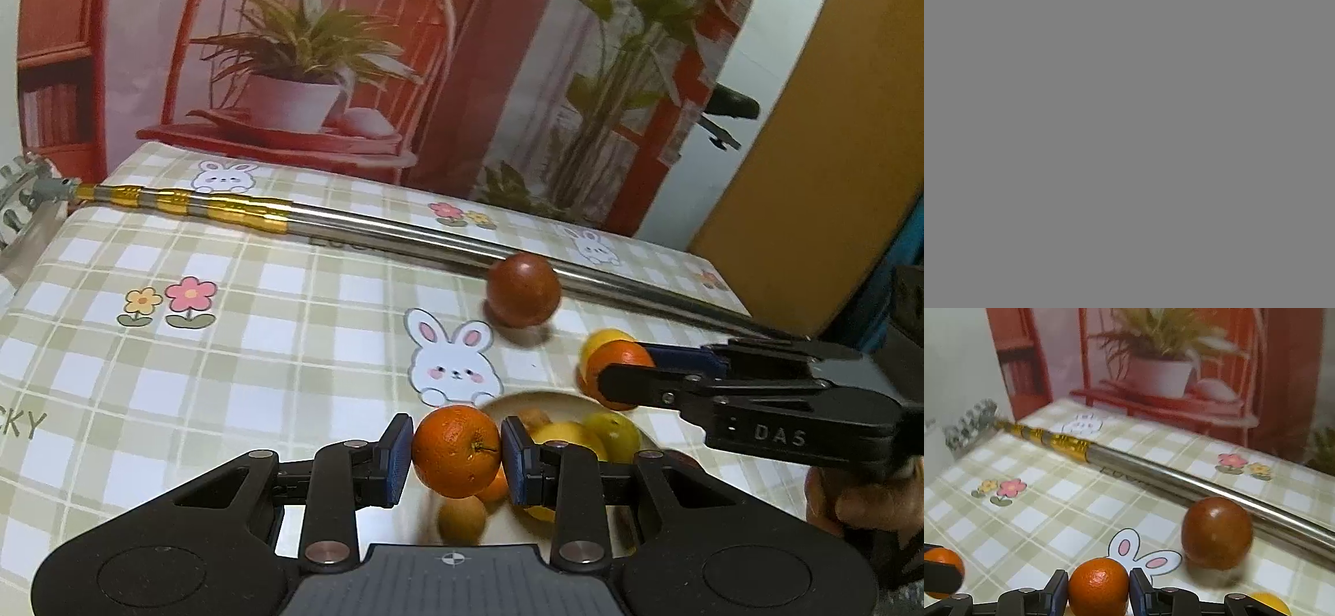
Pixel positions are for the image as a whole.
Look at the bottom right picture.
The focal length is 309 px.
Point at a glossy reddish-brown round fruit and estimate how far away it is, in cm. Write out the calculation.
Position in the image: (1216, 532)
Edge pixels: (1212, 570), (1222, 497)
Size in the image = sqrt((1222 - 1212)**2 + (570 - 497)**2) = 74 px
Physical size ~ 6.1 cm
Depth = focal length * physical size / size in the image = 309 * 6.1 / 74 = 25.5 cm
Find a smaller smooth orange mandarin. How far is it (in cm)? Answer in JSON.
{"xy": [1098, 598], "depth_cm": 12.7}
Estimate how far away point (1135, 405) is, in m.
0.68
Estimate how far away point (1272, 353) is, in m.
0.44
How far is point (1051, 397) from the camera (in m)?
0.81
